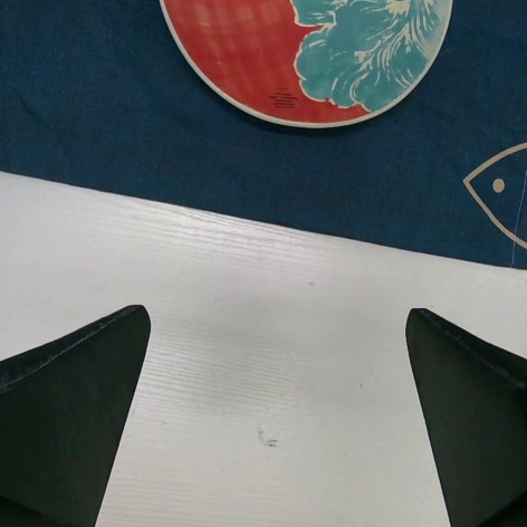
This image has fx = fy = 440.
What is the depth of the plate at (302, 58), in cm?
32.1
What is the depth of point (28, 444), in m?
0.08
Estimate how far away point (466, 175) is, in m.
0.35
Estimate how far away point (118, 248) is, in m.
0.32
